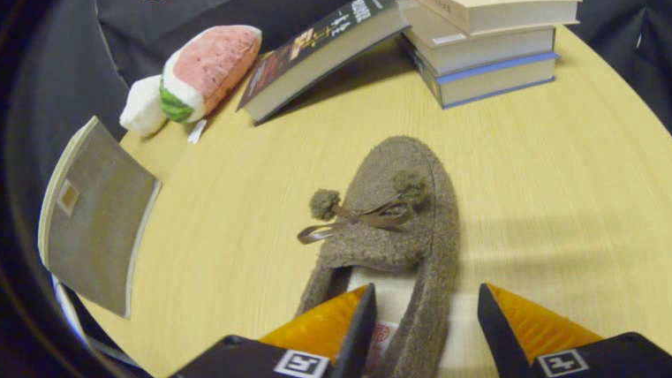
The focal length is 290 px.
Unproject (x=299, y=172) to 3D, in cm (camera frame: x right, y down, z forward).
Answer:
(-4.0, -1.9, 30.6)

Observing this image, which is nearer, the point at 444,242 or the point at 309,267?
the point at 444,242

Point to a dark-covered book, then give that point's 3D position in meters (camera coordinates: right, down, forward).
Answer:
[321, 57], at (-0.030, -0.185, 0.327)

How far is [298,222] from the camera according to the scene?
0.850 ft

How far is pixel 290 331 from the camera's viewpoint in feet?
0.343

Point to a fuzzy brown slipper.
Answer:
(392, 247)

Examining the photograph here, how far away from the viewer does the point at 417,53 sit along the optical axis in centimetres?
30.8

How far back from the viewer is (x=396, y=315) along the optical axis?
16.4cm

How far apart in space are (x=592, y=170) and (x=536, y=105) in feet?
0.393

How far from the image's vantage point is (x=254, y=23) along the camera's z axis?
0.633m

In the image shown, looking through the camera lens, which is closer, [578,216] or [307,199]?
[578,216]

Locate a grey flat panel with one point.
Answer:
[96,216]

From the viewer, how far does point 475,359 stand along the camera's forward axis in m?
0.129

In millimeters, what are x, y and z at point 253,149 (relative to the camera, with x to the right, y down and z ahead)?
(-115, -56, 374)

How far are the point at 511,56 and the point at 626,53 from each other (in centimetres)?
69.4

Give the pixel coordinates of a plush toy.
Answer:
(193, 75)

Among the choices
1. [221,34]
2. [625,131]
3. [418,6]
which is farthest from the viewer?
[221,34]

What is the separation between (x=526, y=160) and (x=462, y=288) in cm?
14.7

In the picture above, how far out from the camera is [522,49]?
0.231 m

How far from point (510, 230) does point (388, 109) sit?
0.222m

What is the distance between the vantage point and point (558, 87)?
253mm
